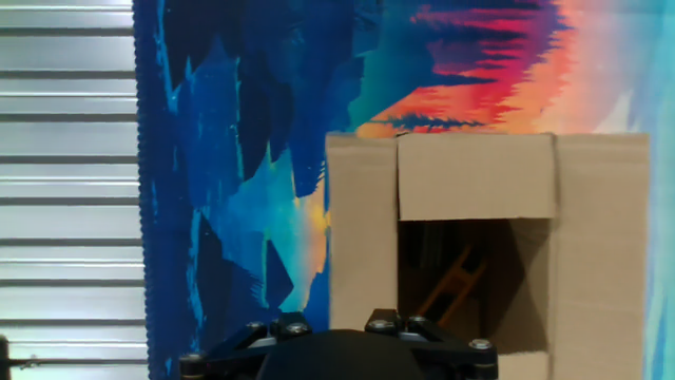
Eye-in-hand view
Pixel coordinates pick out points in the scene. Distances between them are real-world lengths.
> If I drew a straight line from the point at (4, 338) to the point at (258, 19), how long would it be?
40.0 cm
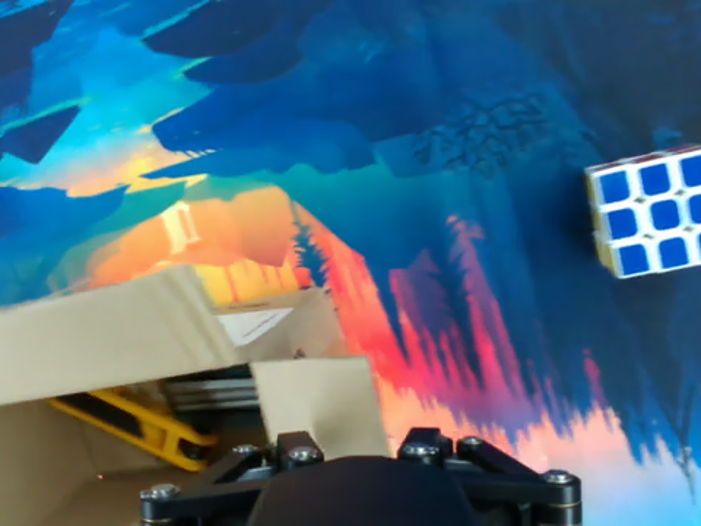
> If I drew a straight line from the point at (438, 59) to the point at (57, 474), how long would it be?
36.5 cm
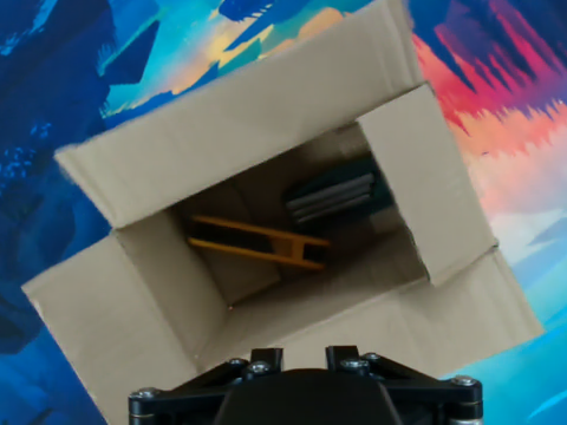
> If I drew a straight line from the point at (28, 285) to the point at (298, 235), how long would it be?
20.7 cm
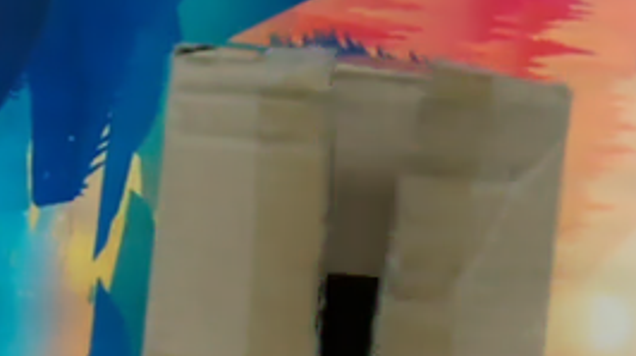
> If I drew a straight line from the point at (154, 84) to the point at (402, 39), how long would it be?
10.2 cm
